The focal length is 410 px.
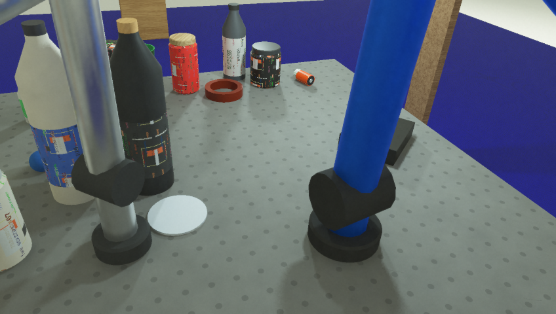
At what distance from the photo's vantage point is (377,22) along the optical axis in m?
0.46

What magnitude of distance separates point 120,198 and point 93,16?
0.786 ft

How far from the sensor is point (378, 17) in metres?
0.46

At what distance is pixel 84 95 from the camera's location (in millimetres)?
492

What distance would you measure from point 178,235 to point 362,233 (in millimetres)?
304

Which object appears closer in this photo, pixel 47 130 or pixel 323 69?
pixel 47 130

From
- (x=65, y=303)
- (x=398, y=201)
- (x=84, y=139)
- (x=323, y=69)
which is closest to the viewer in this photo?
(x=84, y=139)

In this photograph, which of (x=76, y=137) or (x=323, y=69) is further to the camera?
(x=323, y=69)

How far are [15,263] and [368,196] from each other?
533 millimetres

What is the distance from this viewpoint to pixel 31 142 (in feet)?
2.95

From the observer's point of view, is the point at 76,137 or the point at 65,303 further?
the point at 76,137

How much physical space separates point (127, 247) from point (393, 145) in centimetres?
56.8

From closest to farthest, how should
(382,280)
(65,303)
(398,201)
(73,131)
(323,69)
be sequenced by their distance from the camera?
(65,303) < (382,280) < (73,131) < (398,201) < (323,69)

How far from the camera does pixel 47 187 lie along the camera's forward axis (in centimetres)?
77.6

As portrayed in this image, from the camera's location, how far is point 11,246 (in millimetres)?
599

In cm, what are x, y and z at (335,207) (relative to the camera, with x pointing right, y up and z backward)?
(8.5, -7.5, -60.9)

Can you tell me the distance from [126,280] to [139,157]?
214 mm

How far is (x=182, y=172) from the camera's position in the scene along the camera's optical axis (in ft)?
2.75

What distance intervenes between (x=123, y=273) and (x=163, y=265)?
0.06 metres

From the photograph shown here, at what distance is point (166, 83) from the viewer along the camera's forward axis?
119.1cm

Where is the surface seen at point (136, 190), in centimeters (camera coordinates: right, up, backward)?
(-20.4, -4.8, -59.3)

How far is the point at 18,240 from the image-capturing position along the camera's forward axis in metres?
0.61

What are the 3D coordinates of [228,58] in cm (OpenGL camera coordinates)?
(-14.3, 28.5, -119.2)
